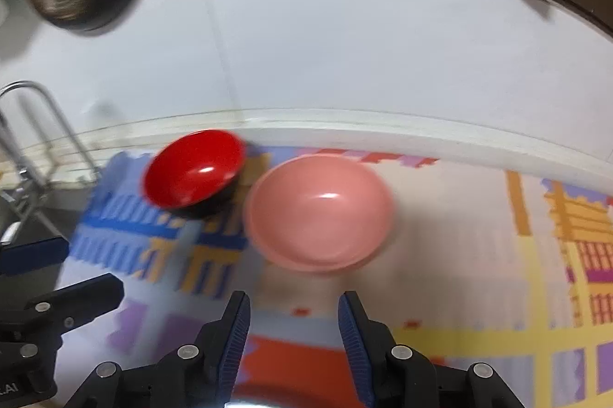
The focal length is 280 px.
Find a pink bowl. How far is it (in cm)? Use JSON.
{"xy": [320, 213], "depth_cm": 29.0}
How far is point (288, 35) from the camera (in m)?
0.253
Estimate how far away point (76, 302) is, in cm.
8.6
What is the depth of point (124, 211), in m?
0.349
